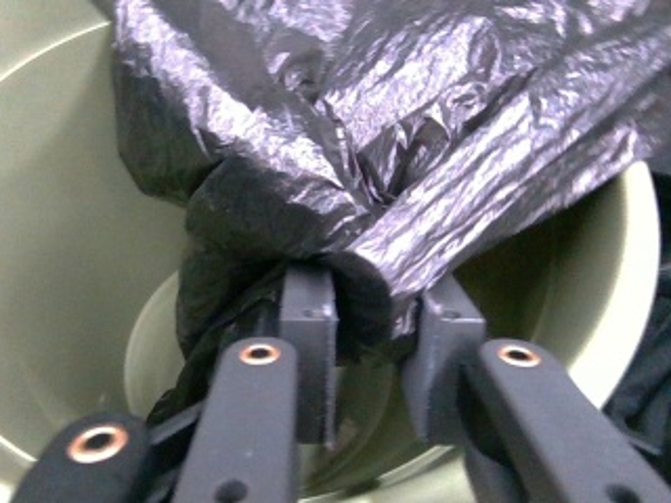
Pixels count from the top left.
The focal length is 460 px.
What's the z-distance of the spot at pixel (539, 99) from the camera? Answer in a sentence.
The spot at pixel (539, 99) is at a depth of 9.9 centimetres.
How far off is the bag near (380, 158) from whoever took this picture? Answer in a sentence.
The range from the camera to the bag near (380, 158) is 9.7 centimetres.
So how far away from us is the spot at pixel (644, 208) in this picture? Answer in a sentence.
From the look of it, the spot at pixel (644, 208) is 11.4 centimetres from the camera.
